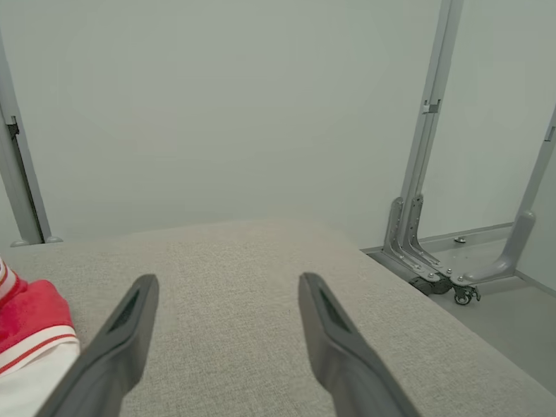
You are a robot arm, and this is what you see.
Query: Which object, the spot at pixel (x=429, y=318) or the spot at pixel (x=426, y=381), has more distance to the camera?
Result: The spot at pixel (x=429, y=318).
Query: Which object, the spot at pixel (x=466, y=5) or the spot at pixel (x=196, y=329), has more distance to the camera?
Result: The spot at pixel (x=466, y=5).
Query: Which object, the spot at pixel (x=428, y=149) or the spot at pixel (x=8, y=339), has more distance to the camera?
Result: The spot at pixel (x=428, y=149).
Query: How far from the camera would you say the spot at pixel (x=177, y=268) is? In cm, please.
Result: ~38.3 cm.
